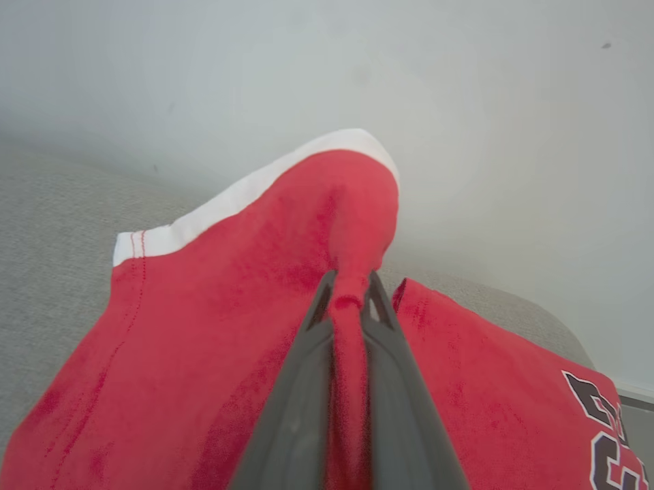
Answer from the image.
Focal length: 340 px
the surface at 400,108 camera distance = 35.3 cm.
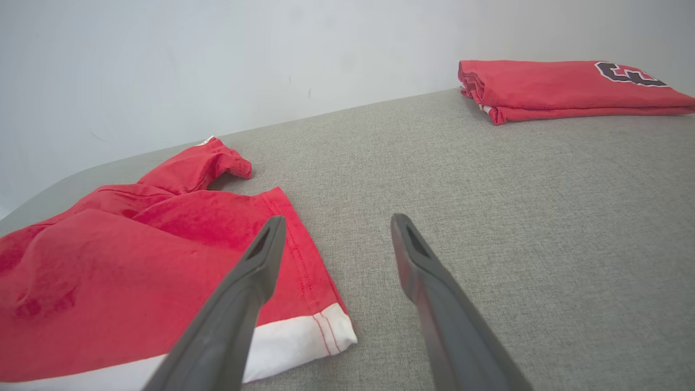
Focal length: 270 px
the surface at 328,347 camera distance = 14.5 cm.
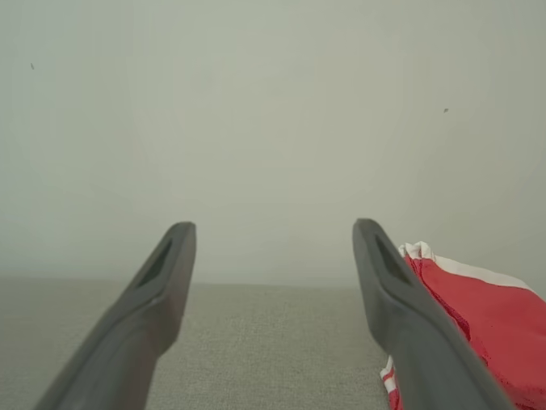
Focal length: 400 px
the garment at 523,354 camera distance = 28.4 cm.
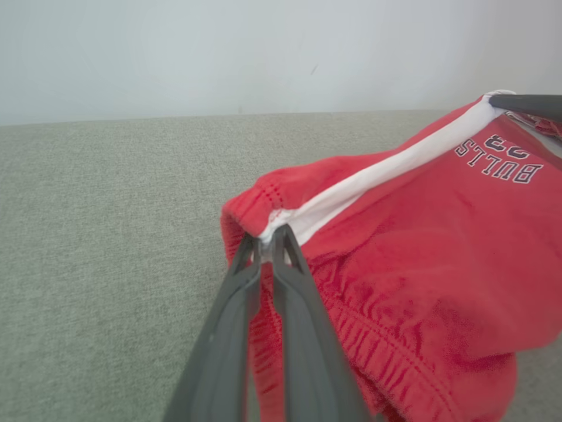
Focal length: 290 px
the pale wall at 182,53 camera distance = 40.1 cm.
